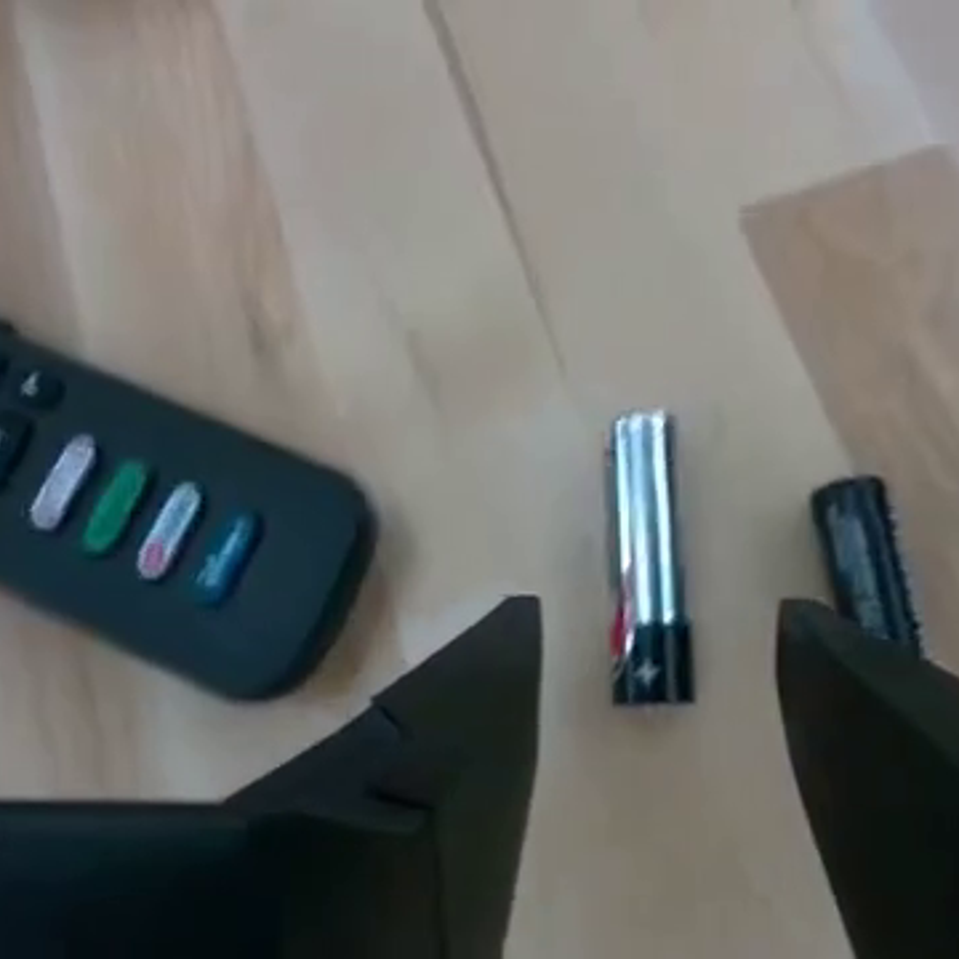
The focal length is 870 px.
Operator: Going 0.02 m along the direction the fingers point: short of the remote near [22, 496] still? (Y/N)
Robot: Y
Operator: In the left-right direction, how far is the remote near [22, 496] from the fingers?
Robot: left: 0.103 m
